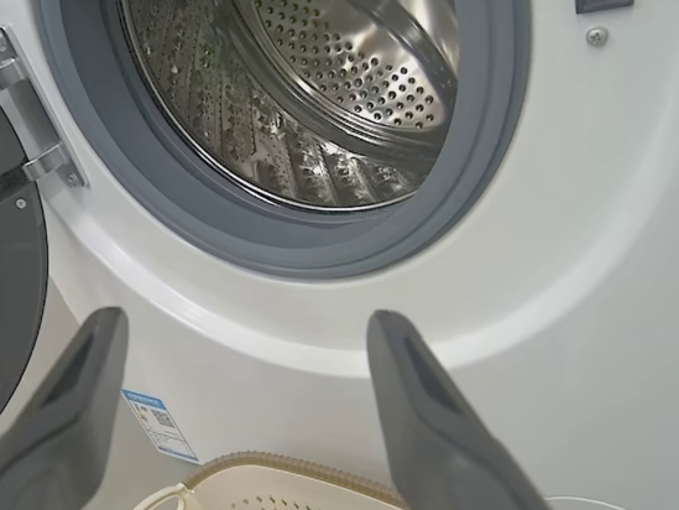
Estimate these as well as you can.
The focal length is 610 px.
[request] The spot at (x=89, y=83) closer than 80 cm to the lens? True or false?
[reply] True
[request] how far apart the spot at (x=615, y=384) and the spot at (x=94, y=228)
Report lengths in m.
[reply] I'd say 0.385 m.
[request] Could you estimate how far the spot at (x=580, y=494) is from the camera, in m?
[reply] Somewhere near 0.426 m.
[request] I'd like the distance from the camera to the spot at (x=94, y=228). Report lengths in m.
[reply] 0.489 m or so.
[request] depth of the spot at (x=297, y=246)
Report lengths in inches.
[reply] Looks like 17.1 in.
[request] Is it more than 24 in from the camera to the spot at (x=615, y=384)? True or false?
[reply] False
